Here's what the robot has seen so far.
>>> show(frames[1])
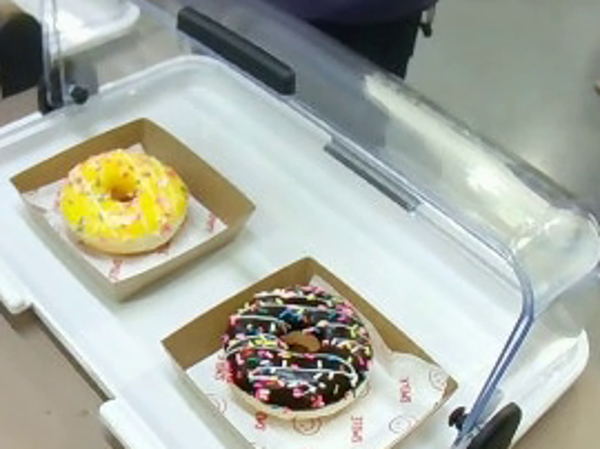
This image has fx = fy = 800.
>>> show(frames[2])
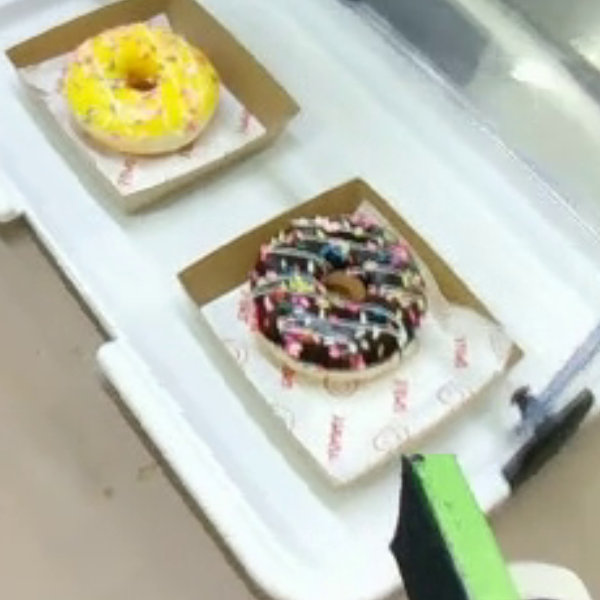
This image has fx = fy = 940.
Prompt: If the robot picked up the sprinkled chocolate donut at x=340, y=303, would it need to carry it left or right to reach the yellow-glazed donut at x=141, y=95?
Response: left

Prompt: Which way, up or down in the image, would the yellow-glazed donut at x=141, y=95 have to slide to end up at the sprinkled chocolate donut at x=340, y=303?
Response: down

